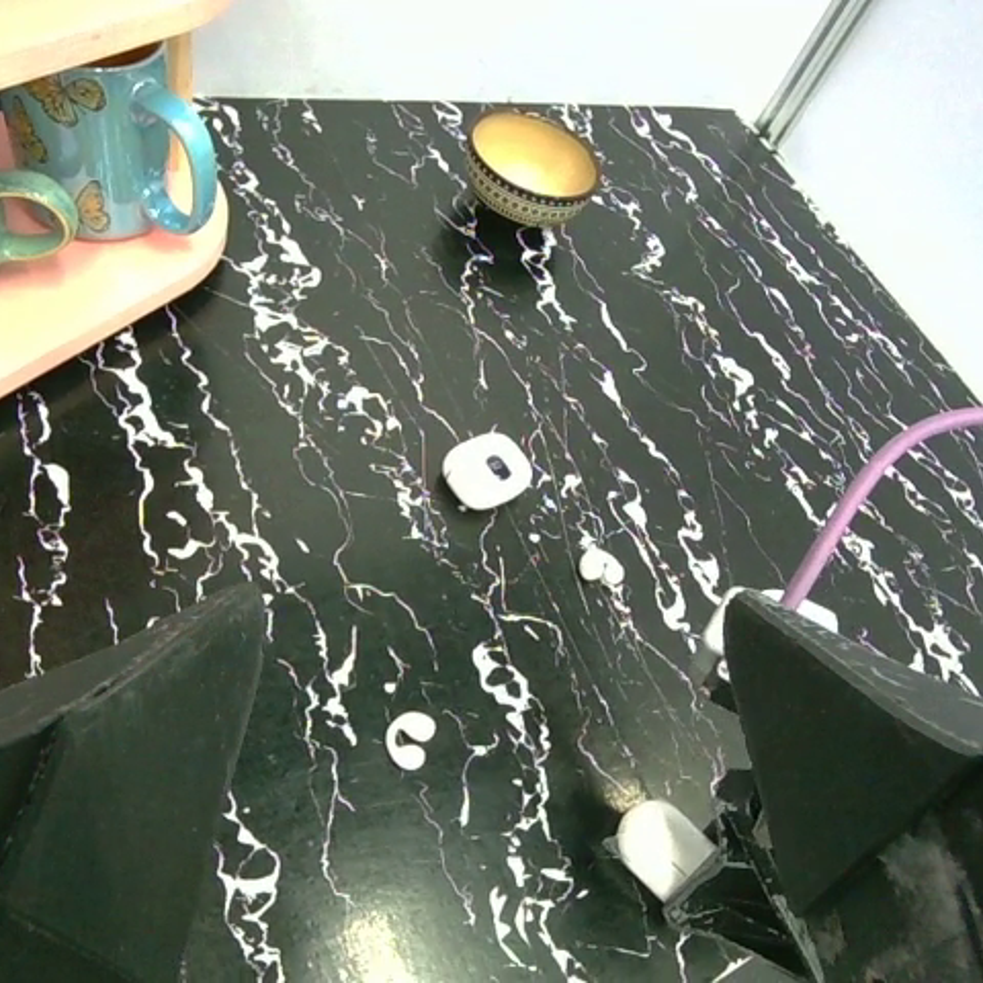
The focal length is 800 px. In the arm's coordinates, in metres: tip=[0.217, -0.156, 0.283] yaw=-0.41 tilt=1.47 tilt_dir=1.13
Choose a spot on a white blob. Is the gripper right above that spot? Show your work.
White blob: at (410, 725)
Spot straight below the gripper: (317, 859)
Offset right in the picture ≈ 0.039 m
Offset up in the picture ≈ 0.067 m
Picture right, in the arm's axes = (cos(yaw), sin(yaw)) = (cos(-0.41), sin(-0.41)) = (0.917, -0.399)
Picture up, in the arm's axes = (-sin(yaw), cos(yaw)) = (0.399, 0.917)
Move = offset right × picture right + offset up × picture up = 0.039 × (0.917, -0.399) + 0.067 × (0.399, 0.917) = (0.062, 0.046) m
Target = tip + move = (0.217, -0.156) + (0.062, 0.046) = (0.279, -0.110) m
Distance to move = √(0.062² + 0.046²) = 0.077 m
Lined up (within 0.02 m)? 0.077 ≥ 0.02, so no
